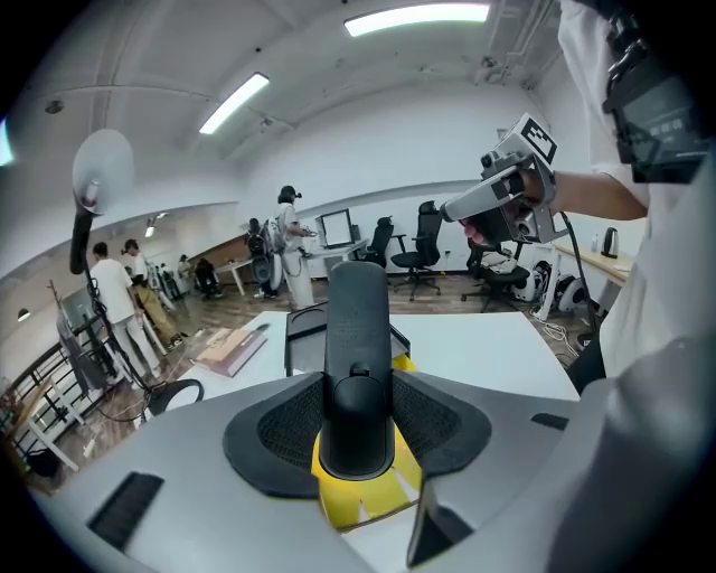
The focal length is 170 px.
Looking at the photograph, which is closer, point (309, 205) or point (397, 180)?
point (397, 180)

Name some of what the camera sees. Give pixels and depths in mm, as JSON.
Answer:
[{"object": "remote", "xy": [358, 336], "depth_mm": 103}, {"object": "tray", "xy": [302, 327], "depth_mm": 359}]

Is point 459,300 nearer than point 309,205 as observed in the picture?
Yes

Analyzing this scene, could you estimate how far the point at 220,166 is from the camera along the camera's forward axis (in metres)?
2.39

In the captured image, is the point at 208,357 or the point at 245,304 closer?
the point at 208,357

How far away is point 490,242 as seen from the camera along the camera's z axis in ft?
0.65

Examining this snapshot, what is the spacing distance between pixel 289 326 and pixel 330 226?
1983 mm

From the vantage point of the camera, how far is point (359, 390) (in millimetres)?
89

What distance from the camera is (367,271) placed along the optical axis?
0.12m

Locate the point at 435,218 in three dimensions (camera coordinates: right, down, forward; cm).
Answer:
(96.7, -87.6, 190.0)

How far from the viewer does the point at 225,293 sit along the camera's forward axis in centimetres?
390.0

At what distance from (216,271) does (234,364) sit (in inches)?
186.14

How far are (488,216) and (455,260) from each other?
2744 mm

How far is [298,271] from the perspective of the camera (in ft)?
6.57

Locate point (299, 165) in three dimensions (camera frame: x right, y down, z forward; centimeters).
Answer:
(-101.4, -217.2, 248.2)

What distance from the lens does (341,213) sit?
2008 millimetres

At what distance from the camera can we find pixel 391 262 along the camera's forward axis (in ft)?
9.42

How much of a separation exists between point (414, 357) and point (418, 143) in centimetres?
281.3
